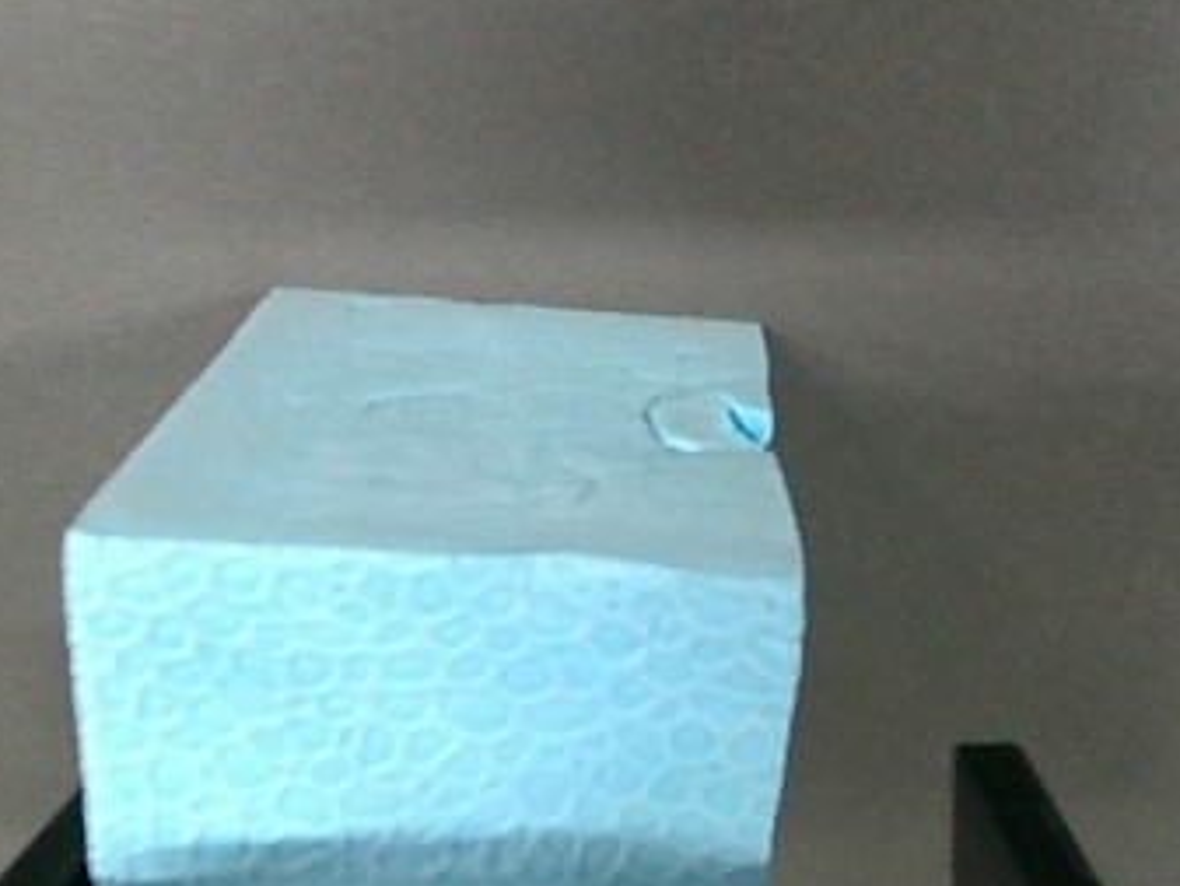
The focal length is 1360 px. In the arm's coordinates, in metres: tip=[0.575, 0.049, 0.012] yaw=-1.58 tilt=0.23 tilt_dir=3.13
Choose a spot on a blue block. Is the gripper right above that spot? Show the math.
Blue block: at (432, 600)
Spot straight below the gripper: (580, 757)
Error right in the picture ≈ -0.007 m
Error up in the picture ≈ 0.058 m
Picture right, in the arm's axes = (cos(yaw), sin(yaw)) = (cos(-1.58), sin(-1.58)) = (-0.009, -1.000)
Picture up, in the arm's axes = (-sin(yaw), cos(yaw)) = (1.000, -0.009)
Move = error right × picture right + error up × picture up = -0.007 × (-0.009, -1.000) + 0.058 × (1.000, -0.009) = (0.058, 0.006) m
Target = tip + move = (0.575, 0.049) + (0.058, 0.006) = (0.633, 0.055) m
Length of the move = √(0.058² + 0.006²) = 0.058 m
Lined up (within 0.02 m)? 0.058 ≥ 0.02, so no
